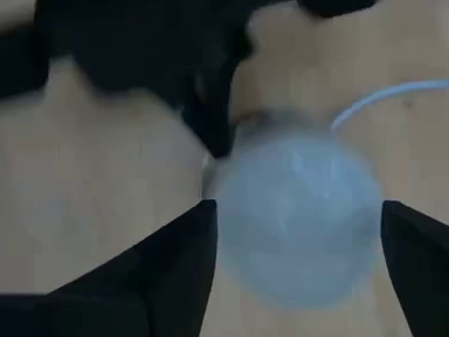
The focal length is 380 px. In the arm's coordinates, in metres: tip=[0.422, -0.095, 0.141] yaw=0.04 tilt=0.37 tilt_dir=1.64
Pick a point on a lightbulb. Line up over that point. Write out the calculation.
Lightbulb: at (296, 217)
Where the gripper would land: (295, 204)
Offset right in the picture ≈ 0.001 m
Offset up in the picture ≈ -0.004 m
Picture right, in the arm's axes = (cos(yaw), sin(yaw)) = (cos(0.04), sin(0.04)) = (0.999, 0.040)
Picture up, in the arm's axes = (-sin(yaw), cos(yaw)) = (-0.040, 0.999)
Move = offset right × picture right + offset up × picture up = 0.001 × (0.999, 0.040) + (-0.004) × (-0.040, 0.999) = (0.001, -0.004) m
Target = tip + move = (0.422, -0.095) + (0.001, -0.004) = (0.423, -0.099) m
Length of the move = √(0.001² + (-0.004)²) = 0.004 m
Lined up already (within 0.02 m)? 0.004 < 0.02, so yes
